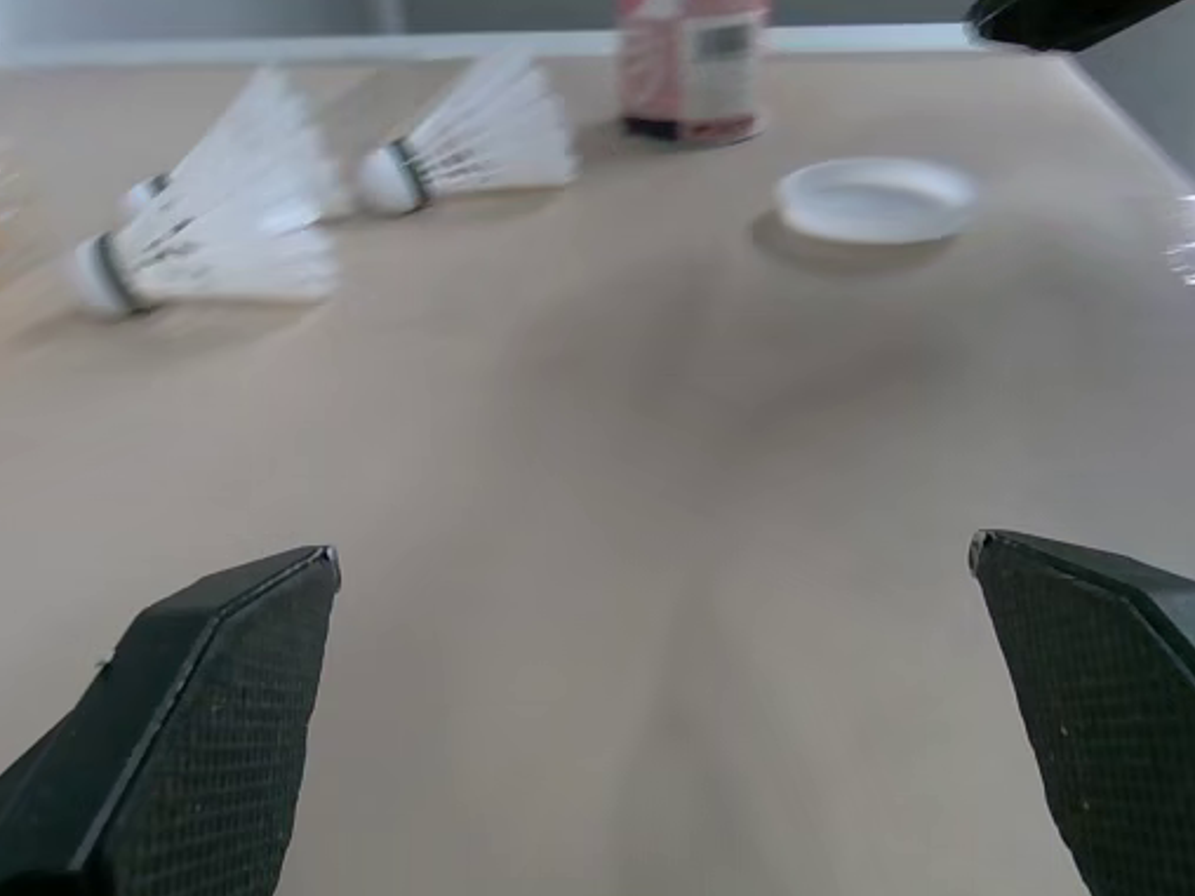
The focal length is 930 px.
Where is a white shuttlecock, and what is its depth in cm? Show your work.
Pixel: (495, 135)
Edge pixels: (388, 144), (562, 113)
Size in the image = √((562 − 388)² + (144 − 113)²) = 177 px
True size ≈ 6.9 cm
Depth = focal length × true size ÷ size in the image = 930 × 6.9 ÷ 177 = 36.3 cm
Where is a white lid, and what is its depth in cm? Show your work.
Pixel: (862, 198)
Edge pixels: (777, 201), (975, 201)
Size in the image = 975 − 777 = 198 px
True size ≈ 7.3 cm
Depth = focal length × true size ÷ size in the image = 930 × 7.3 ÷ 198 = 34.3 cm
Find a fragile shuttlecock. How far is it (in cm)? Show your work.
Pixel: (234, 236)
Edge pixels: (79, 248), (315, 228)
Size in the image = √((315 − 79)² + (248 − 228)²) = 237 px
True size ≈ 7.4 cm
Depth = focal length × true size ÷ size in the image = 930 × 7.4 ÷ 237 = 29.0 cm
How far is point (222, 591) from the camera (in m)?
0.082
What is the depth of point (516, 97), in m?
0.356
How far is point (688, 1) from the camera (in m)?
0.391
